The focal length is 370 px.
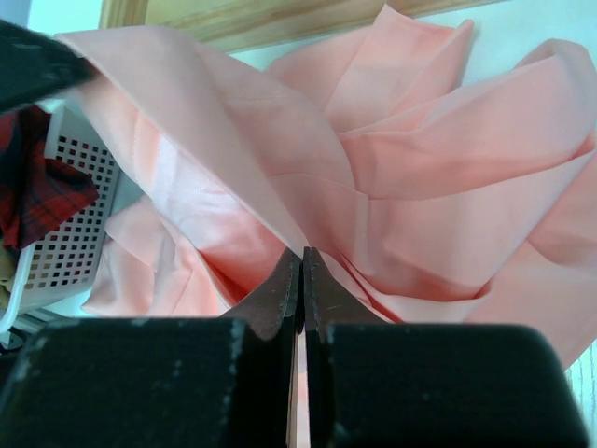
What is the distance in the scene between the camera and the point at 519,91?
0.664 ft

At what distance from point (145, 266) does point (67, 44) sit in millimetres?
285

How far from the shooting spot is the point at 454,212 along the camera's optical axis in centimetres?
21.4

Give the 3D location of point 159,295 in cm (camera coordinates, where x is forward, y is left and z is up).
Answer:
(32.6, 12.8, -6.2)

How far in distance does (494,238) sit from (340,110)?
6.23 inches

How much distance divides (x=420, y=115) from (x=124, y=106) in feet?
0.610

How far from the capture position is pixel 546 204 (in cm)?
19.5

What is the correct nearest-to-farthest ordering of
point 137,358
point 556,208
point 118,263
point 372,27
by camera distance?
1. point 137,358
2. point 556,208
3. point 372,27
4. point 118,263

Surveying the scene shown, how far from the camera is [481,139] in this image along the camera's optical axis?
21.7 centimetres

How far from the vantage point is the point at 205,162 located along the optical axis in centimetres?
13.6

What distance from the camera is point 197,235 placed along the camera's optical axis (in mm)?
191

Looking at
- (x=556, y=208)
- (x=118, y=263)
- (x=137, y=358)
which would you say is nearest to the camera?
(x=137, y=358)

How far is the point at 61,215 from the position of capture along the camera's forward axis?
1.091 ft

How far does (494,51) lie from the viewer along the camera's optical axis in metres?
0.257

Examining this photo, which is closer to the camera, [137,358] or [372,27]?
[137,358]

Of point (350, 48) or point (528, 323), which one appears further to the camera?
point (350, 48)

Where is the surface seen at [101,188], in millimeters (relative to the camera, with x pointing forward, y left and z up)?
(402, 224, 43)

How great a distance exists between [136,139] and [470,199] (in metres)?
0.182

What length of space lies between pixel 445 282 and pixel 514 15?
19.8cm

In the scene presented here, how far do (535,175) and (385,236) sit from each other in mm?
90

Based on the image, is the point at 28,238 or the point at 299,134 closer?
the point at 299,134

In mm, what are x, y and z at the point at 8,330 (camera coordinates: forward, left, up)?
(498, 405, -144)

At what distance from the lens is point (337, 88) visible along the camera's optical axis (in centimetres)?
30.4
